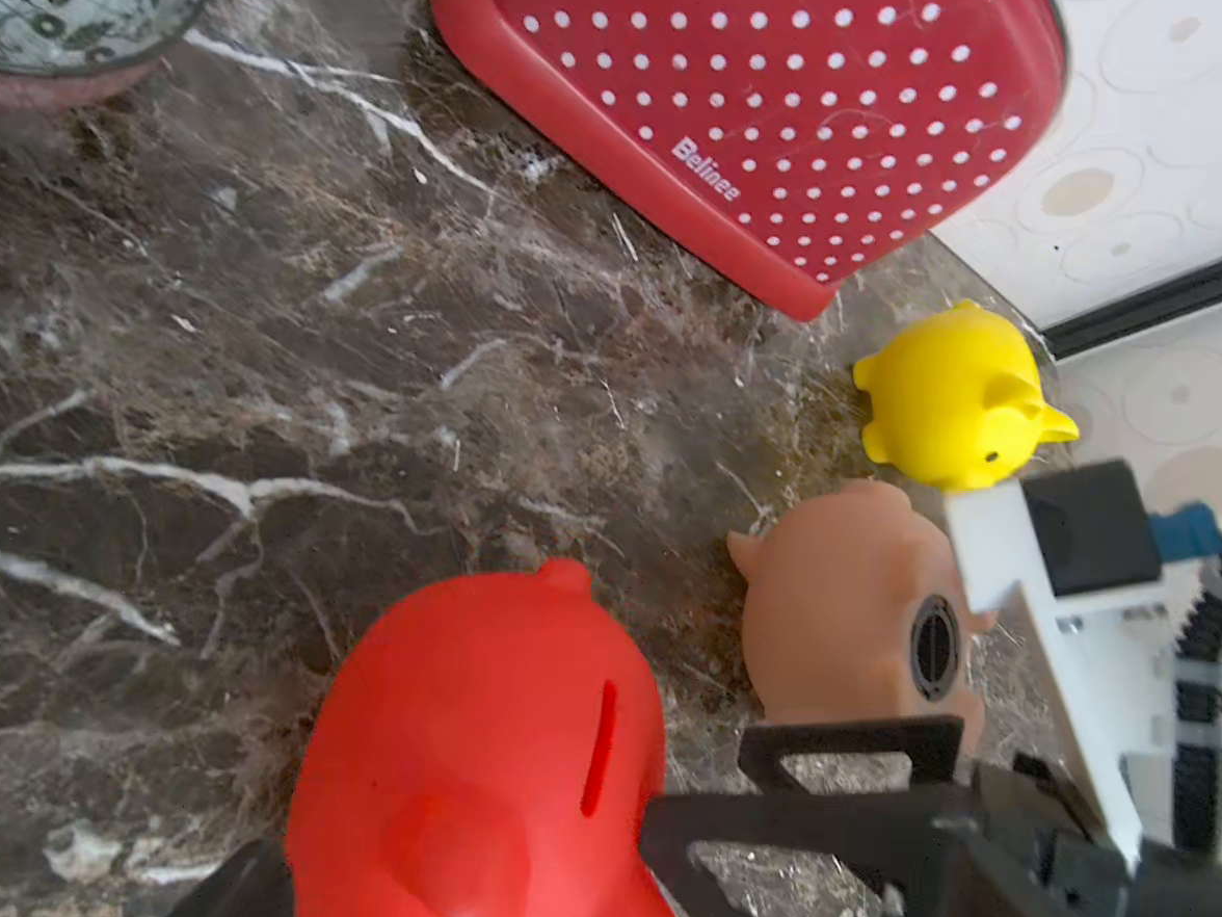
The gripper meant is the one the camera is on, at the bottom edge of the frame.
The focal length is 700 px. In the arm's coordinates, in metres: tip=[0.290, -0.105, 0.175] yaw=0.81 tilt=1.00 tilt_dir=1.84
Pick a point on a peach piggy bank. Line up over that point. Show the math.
Peach piggy bank: pixel (856, 619)
Where the gripper would land: (393, 833)
Error right in the image ≈ 0.203 m
Error up in the image ≈ 0.064 m
Image right, in the arm's axes = (cos(yaw), sin(yaw)) = (cos(0.81), sin(0.81)) = (0.689, 0.724)
Image up, in the arm's axes = (-sin(yaw), cos(yaw)) = (-0.724, 0.689)
Move = error right · image right + error up · image up = 0.203 · (0.689, 0.724) + 0.064 · (-0.724, 0.689) = (0.094, 0.191) m
New position = tip + move = (0.290, -0.105) + (0.094, 0.191) = (0.384, 0.086) m
Length of the move = √(0.094² + 0.191²) = 0.213 m
Lined up before moving (within 0.02 m)? 0.213 ≥ 0.02, so no
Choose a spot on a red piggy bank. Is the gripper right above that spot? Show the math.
Red piggy bank: pixel (482, 775)
Where the gripper would land: (393, 833)
Error right in the image ≈ 0.018 m
Error up in the image ≈ 0.010 m
Image right, in the arm's axes = (cos(yaw), sin(yaw)) = (cos(0.81), sin(0.81)) = (0.689, 0.724)
Image up, in the arm's axes = (-sin(yaw), cos(yaw)) = (-0.724, 0.689)
Move = error right · image right + error up · image up = 0.018 · (0.689, 0.724) + 0.010 · (-0.724, 0.689) = (0.005, 0.020) m
New position = tip + move = (0.290, -0.105) + (0.005, 0.020) = (0.295, -0.085) m
Length of the move = √(0.005² + 0.020²) = 0.021 m
Lined up (within 0.02 m)? 0.021 ≥ 0.02, so no
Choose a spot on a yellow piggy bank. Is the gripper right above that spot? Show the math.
Yellow piggy bank: pixel (960, 423)
Where the gripper would land: (393, 833)
Error right in the image ≈ 0.352 m
Error up in the image ≈ 0.193 m
Image right, in the arm's axes = (cos(yaw), sin(yaw)) = (cos(0.81), sin(0.81)) = (0.689, 0.724)
Image up, in the arm's axes = (-sin(yaw), cos(yaw)) = (-0.724, 0.689)
Move = error right · image right + error up · image up = 0.352 · (0.689, 0.724) + 0.193 · (-0.724, 0.689) = (0.103, 0.388) m
New position = tip + move = (0.290, -0.105) + (0.103, 0.388) = (0.393, 0.283) m
Length of the move = √(0.103² + 0.388²) = 0.401 m
Lined up (within 0.02 m)? 0.401 ≥ 0.02, so no
